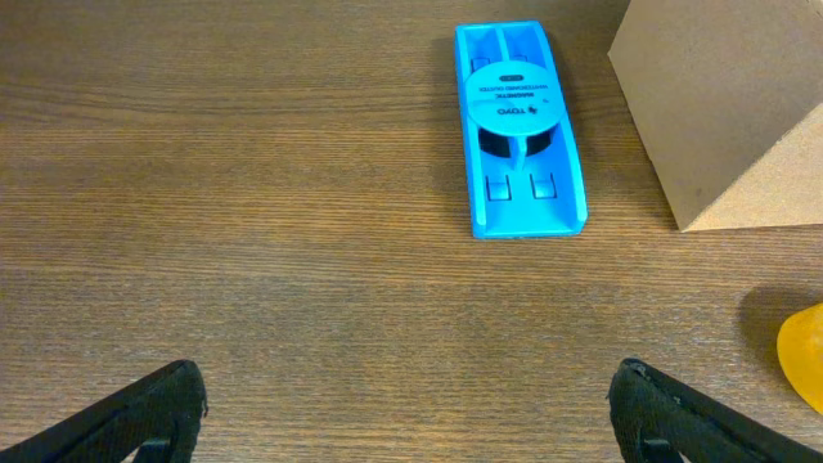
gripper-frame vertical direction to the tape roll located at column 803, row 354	down
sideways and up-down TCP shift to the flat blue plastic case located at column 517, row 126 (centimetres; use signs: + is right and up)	[5, 3]
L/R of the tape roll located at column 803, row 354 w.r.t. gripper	right
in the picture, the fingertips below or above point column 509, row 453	above
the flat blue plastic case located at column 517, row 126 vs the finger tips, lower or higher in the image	higher
